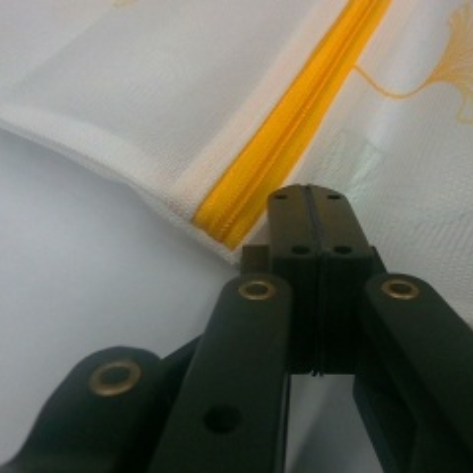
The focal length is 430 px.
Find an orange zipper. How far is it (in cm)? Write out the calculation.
Position in the image: (292, 123)
Edges: (277, 102), (316, 129)
Size in the image = sqrt((316 - 277)^2 + (129 - 102)^2) = 47 px
Actual size: about 1.4 cm
Distance from the camera = focal length * actual size / size in the image = 430 * 1.4 / 47 = 12.8 cm
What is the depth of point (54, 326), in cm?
10.2
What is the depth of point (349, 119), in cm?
13.2
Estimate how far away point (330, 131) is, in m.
0.12
